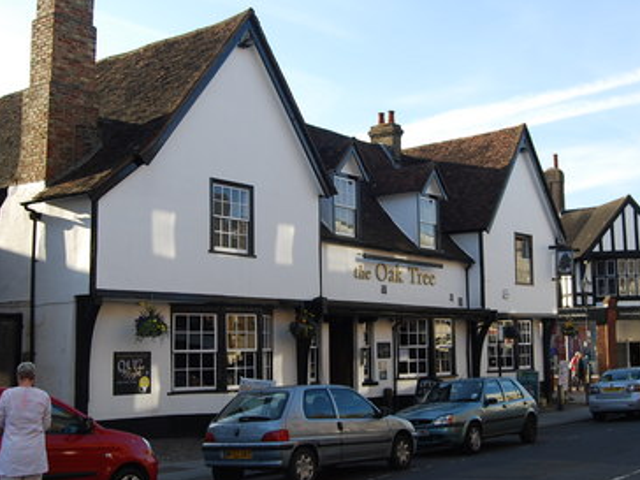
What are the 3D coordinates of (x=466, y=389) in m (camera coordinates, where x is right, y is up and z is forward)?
(3.02, -3.07, 18.53)

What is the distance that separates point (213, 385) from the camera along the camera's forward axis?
2018 cm

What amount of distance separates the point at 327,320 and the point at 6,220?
835 centimetres

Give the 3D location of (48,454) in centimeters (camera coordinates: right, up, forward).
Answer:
(-305, -241, 1040)

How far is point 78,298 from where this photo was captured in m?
18.0

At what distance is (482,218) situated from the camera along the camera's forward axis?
29.3 meters

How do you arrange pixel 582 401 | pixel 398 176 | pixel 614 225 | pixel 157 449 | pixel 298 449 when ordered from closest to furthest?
pixel 298 449 → pixel 157 449 → pixel 398 176 → pixel 582 401 → pixel 614 225

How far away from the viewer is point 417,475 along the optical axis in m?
14.5

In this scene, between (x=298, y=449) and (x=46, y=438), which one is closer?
(x=46, y=438)

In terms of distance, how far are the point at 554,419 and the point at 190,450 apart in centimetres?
1214

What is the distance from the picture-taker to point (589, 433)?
70.8 ft

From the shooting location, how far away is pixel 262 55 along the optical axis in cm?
2166

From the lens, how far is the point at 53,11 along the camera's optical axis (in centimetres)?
1927

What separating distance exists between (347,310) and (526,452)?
22.8 ft

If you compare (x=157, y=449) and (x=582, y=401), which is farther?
(x=582, y=401)

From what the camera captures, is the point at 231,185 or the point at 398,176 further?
the point at 398,176

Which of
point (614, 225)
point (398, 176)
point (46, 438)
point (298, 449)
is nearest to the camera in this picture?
point (46, 438)

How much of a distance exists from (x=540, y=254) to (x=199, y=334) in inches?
646

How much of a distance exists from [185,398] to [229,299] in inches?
90.9

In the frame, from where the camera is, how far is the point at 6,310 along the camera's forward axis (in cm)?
1980

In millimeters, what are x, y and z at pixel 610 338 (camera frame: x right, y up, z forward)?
(15085, -5107, 46382)

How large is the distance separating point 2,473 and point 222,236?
11.4 meters

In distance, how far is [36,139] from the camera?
1956cm
